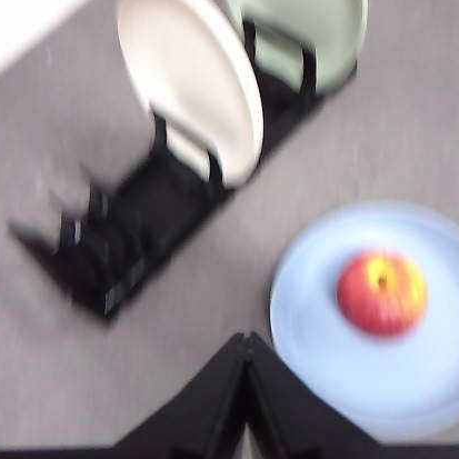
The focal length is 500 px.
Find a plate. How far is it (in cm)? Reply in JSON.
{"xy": [403, 388], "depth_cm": 44.1}
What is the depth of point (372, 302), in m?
0.454
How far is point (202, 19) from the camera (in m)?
0.403
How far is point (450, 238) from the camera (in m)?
0.472
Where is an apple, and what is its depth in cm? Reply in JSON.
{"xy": [381, 285], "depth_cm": 45.8}
